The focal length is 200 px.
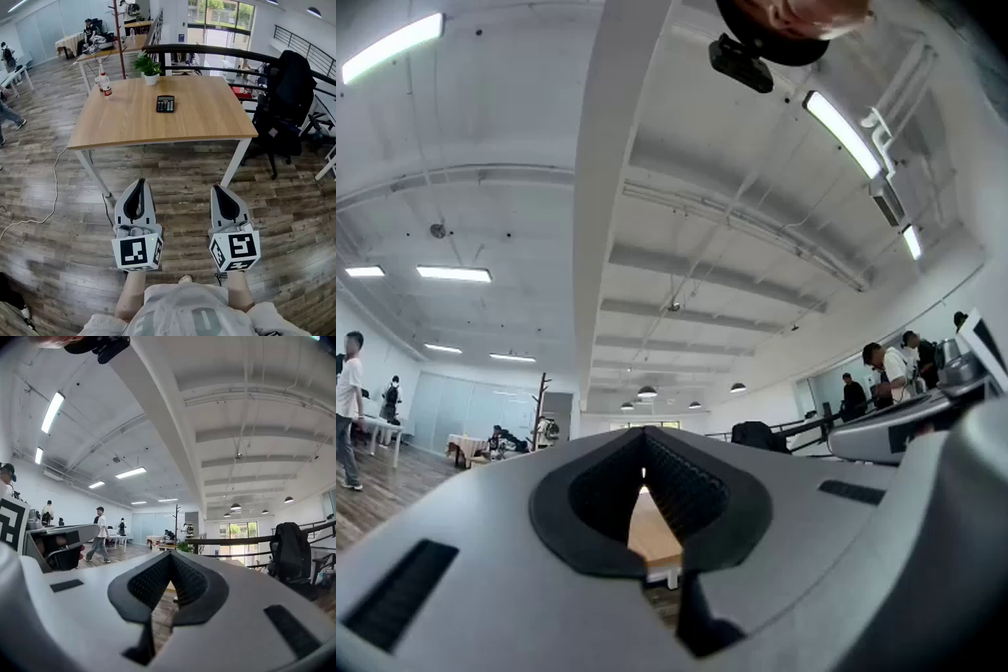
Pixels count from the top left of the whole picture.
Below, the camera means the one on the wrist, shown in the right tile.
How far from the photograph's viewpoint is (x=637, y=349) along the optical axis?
6.102 metres

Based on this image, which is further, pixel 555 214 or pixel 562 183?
pixel 555 214

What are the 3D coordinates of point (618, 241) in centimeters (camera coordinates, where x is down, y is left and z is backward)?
(-145.7, 79.1, -280.1)

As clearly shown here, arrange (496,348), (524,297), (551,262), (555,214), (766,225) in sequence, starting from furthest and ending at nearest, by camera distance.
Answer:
(496,348) → (524,297) → (551,262) → (766,225) → (555,214)

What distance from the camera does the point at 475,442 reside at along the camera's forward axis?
10.277 feet

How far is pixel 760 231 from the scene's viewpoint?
2.611 metres

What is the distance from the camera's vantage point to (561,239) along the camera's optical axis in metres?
2.565

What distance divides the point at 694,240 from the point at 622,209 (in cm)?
120.5

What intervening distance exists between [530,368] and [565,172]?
18.774ft

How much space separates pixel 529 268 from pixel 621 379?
4.843m

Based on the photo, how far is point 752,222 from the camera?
7.825ft

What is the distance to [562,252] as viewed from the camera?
2.787 meters

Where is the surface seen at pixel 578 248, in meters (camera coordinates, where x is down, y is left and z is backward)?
(-0.532, 0.546, -1.051)

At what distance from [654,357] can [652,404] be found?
1783mm

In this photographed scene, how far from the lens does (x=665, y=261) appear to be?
10.675 feet

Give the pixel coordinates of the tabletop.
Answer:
(652, 533)

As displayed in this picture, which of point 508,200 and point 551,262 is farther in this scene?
point 551,262

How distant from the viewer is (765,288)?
4.121 metres
